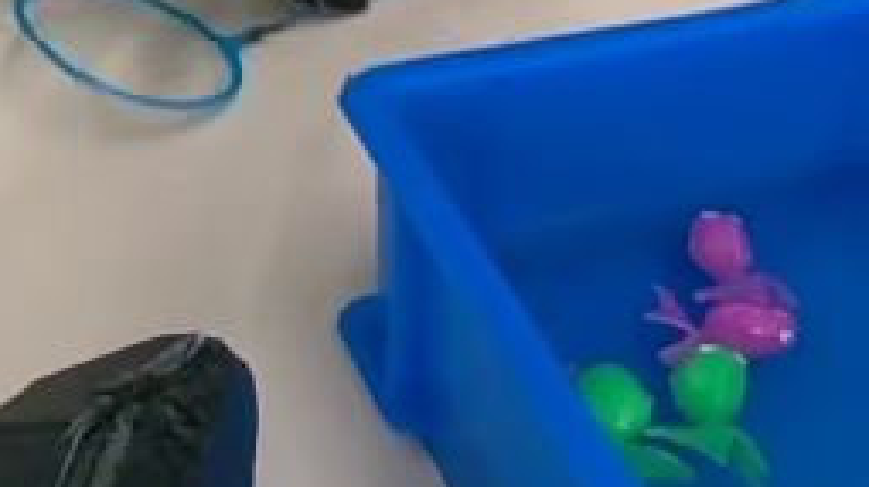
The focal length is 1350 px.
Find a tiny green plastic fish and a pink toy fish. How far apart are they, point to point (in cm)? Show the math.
Tiny green plastic fish: at (707, 386), depth: about 32.7 cm
Pink toy fish: at (754, 328), depth: about 34.4 cm
Gap in the image plane: about 2.0 cm
Depth gap = 34.4 - 32.7 = 1.7 cm
Straight-line distance = sqrt(gap in the image plane^2 + depth gap^2) = sqrt(2.0^2 + 1.7^2) = 2.6 cm
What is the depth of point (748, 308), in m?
0.348
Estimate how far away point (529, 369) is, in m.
0.256
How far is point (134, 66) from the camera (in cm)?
45.0
